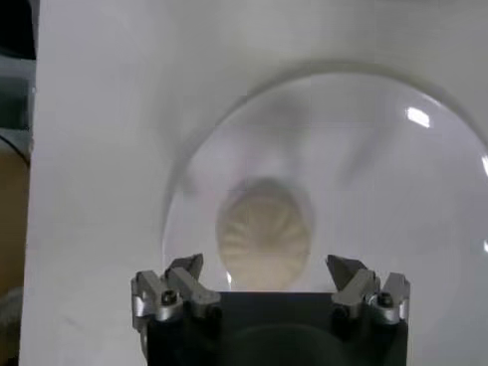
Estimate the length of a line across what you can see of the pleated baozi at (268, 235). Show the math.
True span ≈ 8.5 cm
Endpoints: (216, 235), (311, 235)
Span in the image = 311 - 216 = 95 px
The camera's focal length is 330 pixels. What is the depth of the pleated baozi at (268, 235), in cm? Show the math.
Depth = focal length × true span / span in the image = 330 × 8.5 / 95 = 29.5 cm
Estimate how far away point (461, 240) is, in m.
0.294
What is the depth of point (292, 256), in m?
0.295
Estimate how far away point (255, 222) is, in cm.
29.1
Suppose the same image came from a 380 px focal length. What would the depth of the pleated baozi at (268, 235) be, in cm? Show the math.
Depth = focal length × true span / span in the image = 380 × 8.5 / 95 = 34.0 cm
